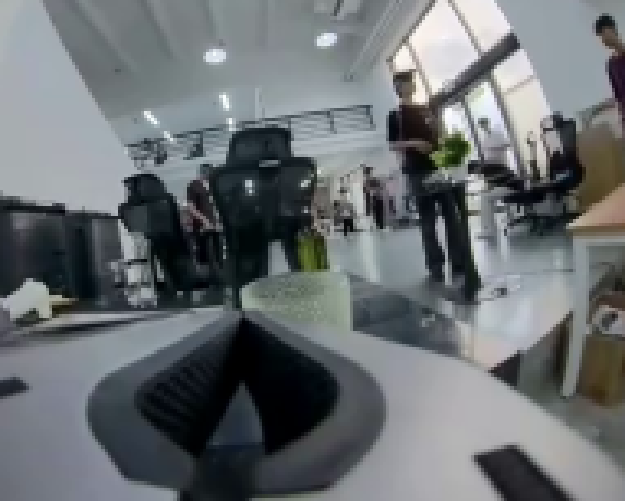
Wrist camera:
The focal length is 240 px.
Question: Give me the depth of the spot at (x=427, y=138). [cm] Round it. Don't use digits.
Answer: One hundred ninety-five centimetres

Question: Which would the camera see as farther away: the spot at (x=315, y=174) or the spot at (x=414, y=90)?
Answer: The spot at (x=414, y=90)

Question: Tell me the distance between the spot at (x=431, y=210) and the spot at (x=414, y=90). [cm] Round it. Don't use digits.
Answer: One hundred seven centimetres

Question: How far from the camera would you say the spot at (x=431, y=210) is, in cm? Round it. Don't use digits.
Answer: Two hundred twelve centimetres

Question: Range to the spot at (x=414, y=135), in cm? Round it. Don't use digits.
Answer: One hundred ninety-seven centimetres

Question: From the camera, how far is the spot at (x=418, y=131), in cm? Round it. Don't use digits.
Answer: One hundred ninety-six centimetres

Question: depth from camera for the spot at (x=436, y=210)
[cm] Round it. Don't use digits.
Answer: Two hundred twelve centimetres

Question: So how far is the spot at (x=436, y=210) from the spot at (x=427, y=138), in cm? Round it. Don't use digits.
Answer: Sixty centimetres

